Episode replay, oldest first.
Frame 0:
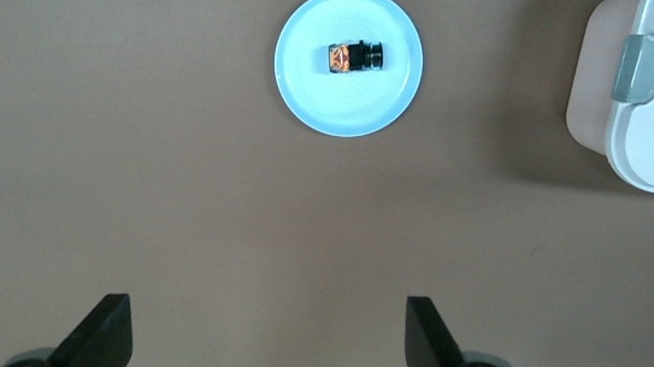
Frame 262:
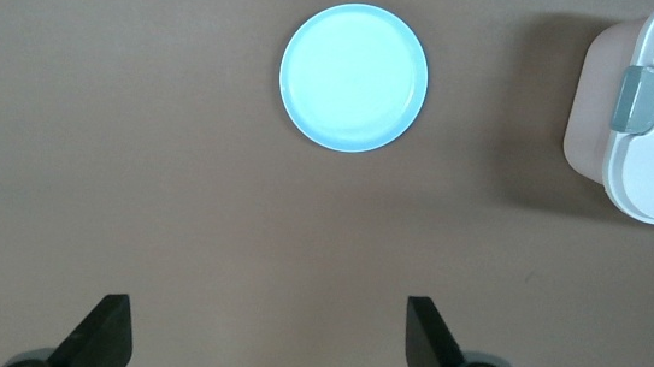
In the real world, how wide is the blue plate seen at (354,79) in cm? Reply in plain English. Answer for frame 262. Best guess: 18.7cm.
